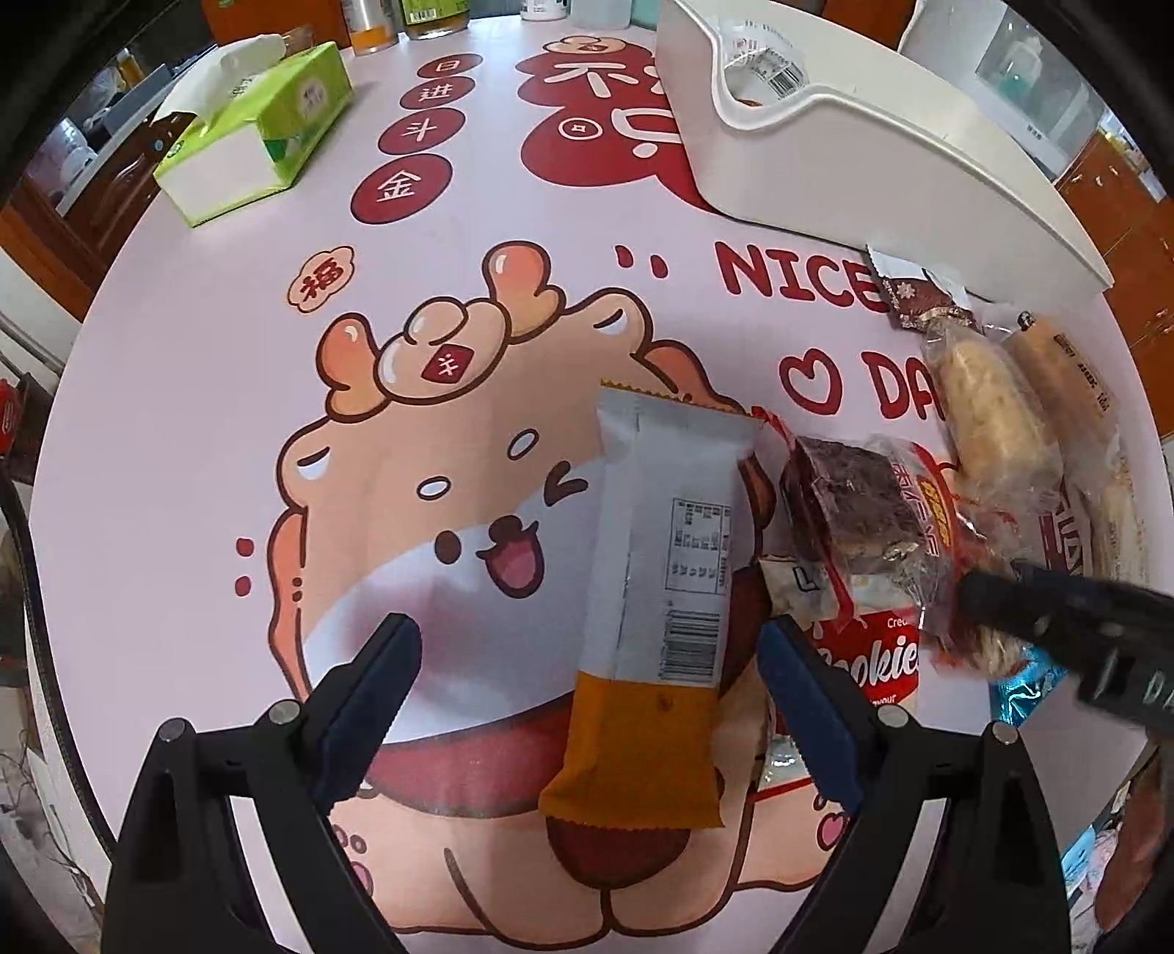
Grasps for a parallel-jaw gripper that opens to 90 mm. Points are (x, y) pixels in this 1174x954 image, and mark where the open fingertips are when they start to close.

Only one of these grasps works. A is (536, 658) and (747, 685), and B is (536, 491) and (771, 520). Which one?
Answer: A

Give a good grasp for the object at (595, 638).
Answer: [[555, 592], [743, 604]]

